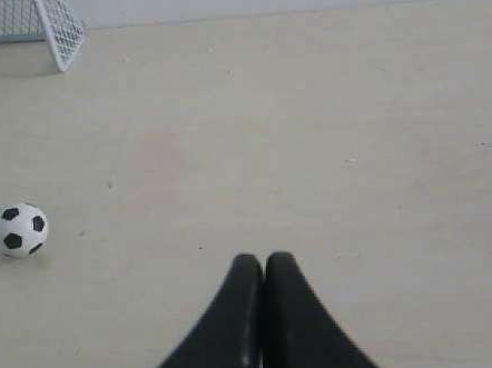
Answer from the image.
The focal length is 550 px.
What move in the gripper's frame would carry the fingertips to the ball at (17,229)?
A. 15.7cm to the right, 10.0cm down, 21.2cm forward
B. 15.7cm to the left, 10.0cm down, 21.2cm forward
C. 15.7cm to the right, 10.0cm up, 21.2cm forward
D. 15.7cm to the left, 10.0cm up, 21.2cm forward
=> B
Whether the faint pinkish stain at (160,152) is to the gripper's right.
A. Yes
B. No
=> B
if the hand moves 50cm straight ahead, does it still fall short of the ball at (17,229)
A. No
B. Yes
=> A
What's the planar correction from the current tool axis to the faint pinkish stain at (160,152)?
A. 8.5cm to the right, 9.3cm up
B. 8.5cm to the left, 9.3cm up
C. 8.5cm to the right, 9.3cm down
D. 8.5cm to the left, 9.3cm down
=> D
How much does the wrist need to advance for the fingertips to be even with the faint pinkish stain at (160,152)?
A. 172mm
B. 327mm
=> B
